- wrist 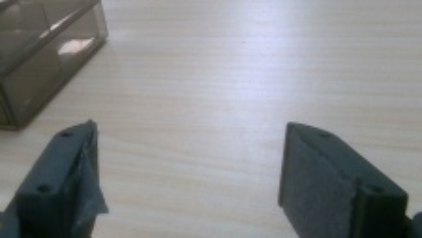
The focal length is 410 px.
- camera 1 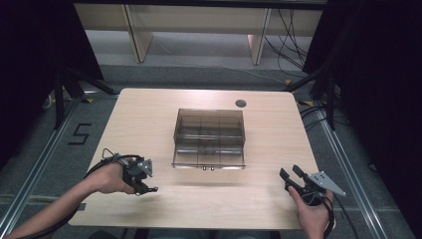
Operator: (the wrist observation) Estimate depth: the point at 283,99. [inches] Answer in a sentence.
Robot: From the lens, the point at 283,99 is about 9.7 inches away.
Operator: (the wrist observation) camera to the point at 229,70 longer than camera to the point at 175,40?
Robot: no
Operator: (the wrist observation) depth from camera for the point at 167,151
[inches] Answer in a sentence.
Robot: The point at 167,151 lies at roughly 8.4 inches from the camera.
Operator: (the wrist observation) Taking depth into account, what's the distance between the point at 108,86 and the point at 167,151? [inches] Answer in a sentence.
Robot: The distance from the point at 108,86 to the point at 167,151 is 3.3 inches.
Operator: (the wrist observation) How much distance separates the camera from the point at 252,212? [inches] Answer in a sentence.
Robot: The range from the camera to the point at 252,212 is 7.0 inches.
